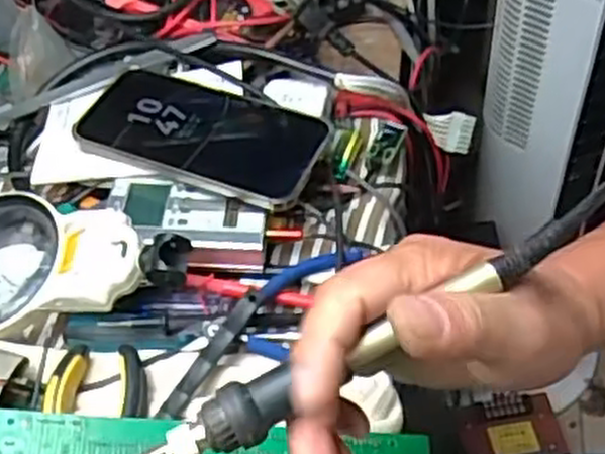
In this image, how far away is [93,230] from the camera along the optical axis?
45.9cm

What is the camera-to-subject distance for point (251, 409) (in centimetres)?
26.9

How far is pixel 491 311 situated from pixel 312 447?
76 mm

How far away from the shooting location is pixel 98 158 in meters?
0.522

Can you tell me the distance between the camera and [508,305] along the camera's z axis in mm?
283

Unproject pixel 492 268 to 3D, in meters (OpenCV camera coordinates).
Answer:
(0.068, 0.015, 0.292)

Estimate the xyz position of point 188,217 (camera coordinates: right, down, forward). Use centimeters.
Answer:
(-7.2, -0.5, 50.0)

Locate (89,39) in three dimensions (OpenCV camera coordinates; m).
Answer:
(-0.178, -0.154, 0.668)

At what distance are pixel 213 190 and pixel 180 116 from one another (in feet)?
0.207

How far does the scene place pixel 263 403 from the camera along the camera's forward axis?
0.273 meters

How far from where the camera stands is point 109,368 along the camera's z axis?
456 millimetres

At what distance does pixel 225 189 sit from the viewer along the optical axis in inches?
19.67

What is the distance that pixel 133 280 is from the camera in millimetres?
448

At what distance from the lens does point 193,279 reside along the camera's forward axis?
0.487 meters
